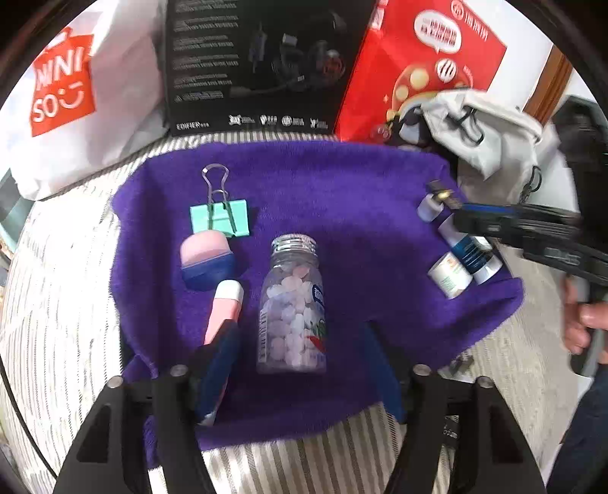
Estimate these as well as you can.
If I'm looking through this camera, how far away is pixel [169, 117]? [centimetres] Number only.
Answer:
20.1
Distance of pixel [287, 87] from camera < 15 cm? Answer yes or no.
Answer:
no
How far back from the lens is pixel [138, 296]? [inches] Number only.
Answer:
4.3
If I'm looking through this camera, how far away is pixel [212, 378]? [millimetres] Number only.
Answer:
76
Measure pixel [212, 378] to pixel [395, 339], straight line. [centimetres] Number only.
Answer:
12.8
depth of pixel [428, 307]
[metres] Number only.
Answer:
0.171
